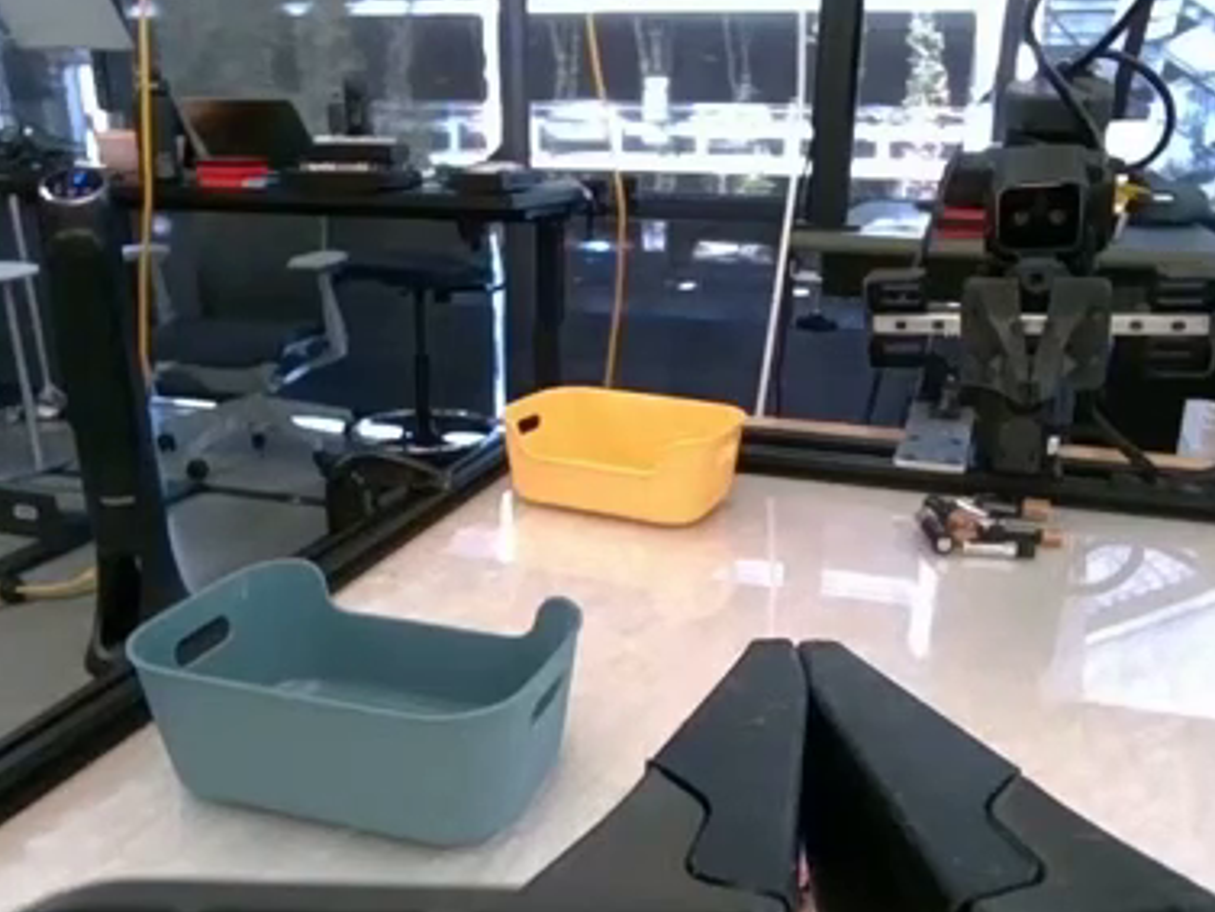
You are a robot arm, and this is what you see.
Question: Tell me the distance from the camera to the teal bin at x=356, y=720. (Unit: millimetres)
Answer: Maybe 338 mm.

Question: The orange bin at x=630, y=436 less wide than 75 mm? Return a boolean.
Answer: False

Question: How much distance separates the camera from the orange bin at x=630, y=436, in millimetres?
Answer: Estimated at 739 mm.

